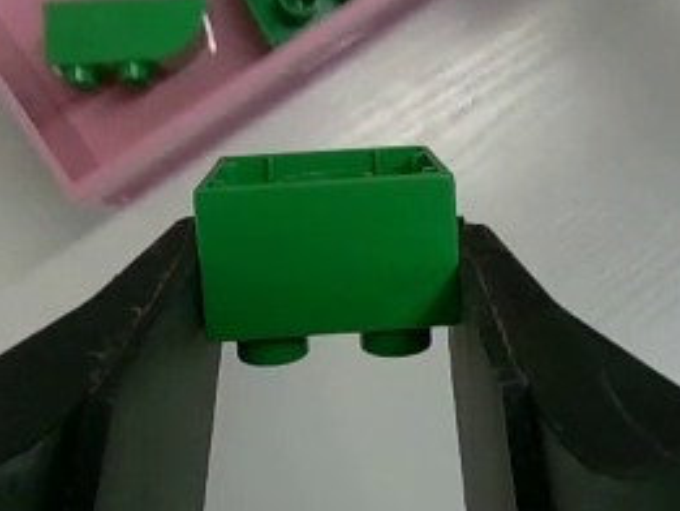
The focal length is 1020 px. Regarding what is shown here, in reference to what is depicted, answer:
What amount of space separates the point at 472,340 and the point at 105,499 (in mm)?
44

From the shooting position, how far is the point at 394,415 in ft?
1.087

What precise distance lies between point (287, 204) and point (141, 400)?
35mm

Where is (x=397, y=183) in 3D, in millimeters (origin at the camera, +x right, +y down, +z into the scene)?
(7, -9, 124)

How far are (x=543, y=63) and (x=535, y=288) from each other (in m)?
0.234

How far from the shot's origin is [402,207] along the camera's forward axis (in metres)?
0.124

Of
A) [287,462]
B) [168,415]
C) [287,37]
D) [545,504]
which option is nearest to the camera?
[545,504]

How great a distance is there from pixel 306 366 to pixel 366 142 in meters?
0.073

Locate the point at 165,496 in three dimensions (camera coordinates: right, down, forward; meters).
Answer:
(-0.018, 0.025, 0.111)

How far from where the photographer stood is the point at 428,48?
0.331 meters

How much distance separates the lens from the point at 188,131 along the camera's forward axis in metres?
0.257

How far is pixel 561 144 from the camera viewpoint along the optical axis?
1.096ft

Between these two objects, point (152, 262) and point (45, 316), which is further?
point (45, 316)

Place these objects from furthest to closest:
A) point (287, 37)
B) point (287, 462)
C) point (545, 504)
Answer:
point (287, 462) > point (287, 37) > point (545, 504)

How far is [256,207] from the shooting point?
4.90 inches

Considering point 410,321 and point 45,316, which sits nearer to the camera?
point 410,321

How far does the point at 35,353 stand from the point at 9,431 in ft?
0.067

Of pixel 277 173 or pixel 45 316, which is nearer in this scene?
pixel 277 173

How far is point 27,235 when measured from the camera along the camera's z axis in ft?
1.062

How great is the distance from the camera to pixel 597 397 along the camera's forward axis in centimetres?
8.4

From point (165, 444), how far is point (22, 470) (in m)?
0.043

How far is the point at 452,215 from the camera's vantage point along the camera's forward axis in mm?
125

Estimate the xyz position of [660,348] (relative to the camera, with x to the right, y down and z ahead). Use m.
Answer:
(0.105, 0.030, 0.337)
